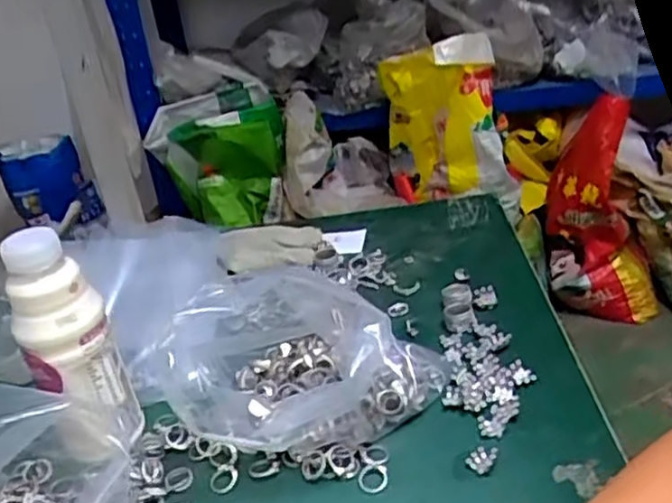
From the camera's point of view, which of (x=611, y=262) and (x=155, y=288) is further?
(x=611, y=262)

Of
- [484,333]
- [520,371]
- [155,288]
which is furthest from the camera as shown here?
[155,288]

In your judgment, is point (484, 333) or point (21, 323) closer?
point (21, 323)

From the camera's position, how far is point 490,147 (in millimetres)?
1651

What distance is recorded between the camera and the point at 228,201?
1.761 meters

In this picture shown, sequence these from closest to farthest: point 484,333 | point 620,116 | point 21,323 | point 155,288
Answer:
point 21,323
point 484,333
point 155,288
point 620,116

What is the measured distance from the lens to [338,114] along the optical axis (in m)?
1.901

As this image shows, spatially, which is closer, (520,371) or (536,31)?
(520,371)

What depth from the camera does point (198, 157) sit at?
69.08 inches

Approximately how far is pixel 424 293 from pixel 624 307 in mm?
1271

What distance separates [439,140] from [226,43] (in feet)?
2.282

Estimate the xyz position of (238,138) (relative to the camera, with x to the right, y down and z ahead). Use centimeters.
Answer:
(-23.0, -26.8, 166.2)

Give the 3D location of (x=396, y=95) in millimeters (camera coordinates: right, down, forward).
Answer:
(139, -363, 1625)

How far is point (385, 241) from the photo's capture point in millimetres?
835

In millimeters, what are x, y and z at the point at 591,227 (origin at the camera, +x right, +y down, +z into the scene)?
(633, -61, 1739)

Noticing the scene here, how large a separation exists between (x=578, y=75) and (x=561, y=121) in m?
0.127

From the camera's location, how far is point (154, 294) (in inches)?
28.22

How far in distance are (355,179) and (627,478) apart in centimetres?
148.8

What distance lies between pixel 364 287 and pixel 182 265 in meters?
0.195

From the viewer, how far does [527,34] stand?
1791 millimetres

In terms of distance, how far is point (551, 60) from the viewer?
1.862 m

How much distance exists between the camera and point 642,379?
5.311 feet

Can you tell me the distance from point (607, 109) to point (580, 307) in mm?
507
